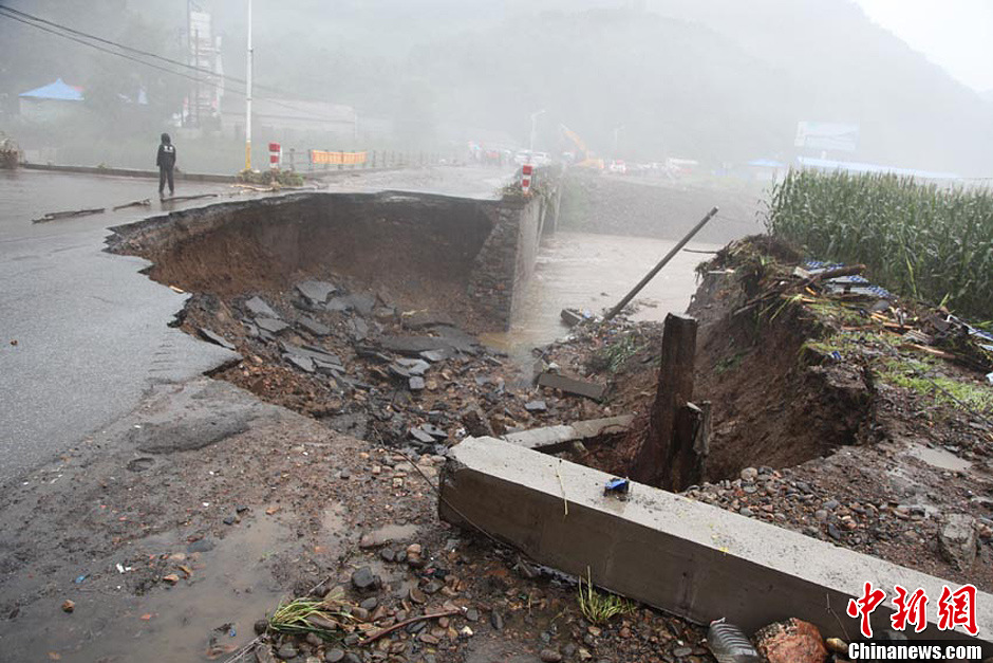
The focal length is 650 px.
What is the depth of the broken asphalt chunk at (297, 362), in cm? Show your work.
Edges: (285, 353), (315, 370)
Real span ≈ 45.6 cm
Apparent span = √((315 - 285)² + (370 - 353)²) = 34 px
Distance from the camera = focal length × real span / apparent span = 650 × 45.6 / 34 = 871.8 cm
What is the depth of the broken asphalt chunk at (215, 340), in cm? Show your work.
Edges: (198, 331), (236, 347)
Real span ≈ 40.2 cm
Apparent span = √((236 - 198)² + (347 - 331)²) = 41 px
Distance from the camera = focal length × real span / apparent span = 650 × 40.2 / 41 = 637.3 cm
